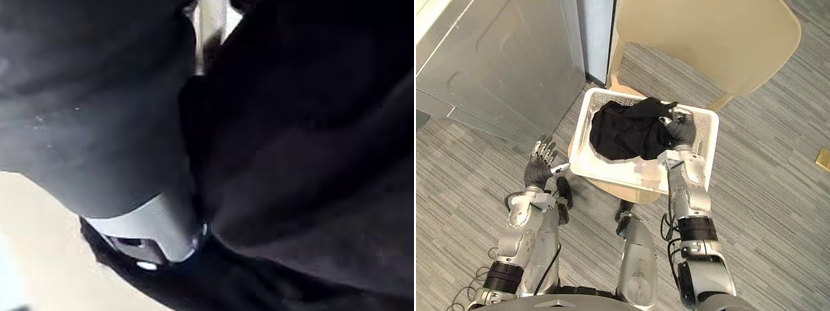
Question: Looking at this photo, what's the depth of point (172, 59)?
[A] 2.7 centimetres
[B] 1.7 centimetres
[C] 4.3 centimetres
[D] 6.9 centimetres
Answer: [D] 6.9 centimetres

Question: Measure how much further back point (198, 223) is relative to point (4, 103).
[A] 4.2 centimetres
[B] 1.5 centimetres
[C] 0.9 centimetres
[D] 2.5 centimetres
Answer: [A] 4.2 centimetres

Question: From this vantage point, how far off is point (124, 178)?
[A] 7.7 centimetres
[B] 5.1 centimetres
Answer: [A] 7.7 centimetres

